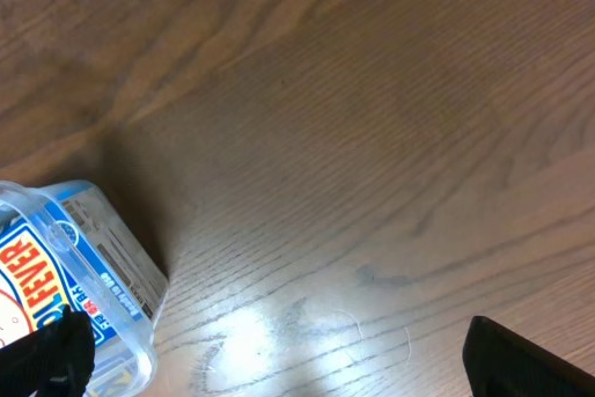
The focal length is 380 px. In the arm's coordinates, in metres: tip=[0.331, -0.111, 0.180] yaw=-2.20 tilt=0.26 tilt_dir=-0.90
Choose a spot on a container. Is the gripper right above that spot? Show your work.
Container: pixel (22, 250)
Spot straight below the gripper: (261, 207)
Error right in the image: about -0.146 m
Error up in the image: about -0.016 m
Image right, in the arm's axes = (cos(yaw), sin(yaw)) = (cos(-2.20), sin(-2.20)) = (-0.589, -0.808)
Image up, in the arm's axes = (-sin(yaw), cos(yaw)) = (0.808, -0.589)
Move = error right * image right + error up * image up = -0.146 * (-0.589, -0.808) + (-0.016) * (0.808, -0.589) = (0.073, 0.127) m
Goal = tip + move = (0.331, -0.111) + (0.073, 0.127) = (0.404, 0.016) m
Length of the move = sqrt(0.073^2 + 0.127^2) = 0.146 m
Lined up (within 0.02 m)? 0.146 >= 0.02, so no
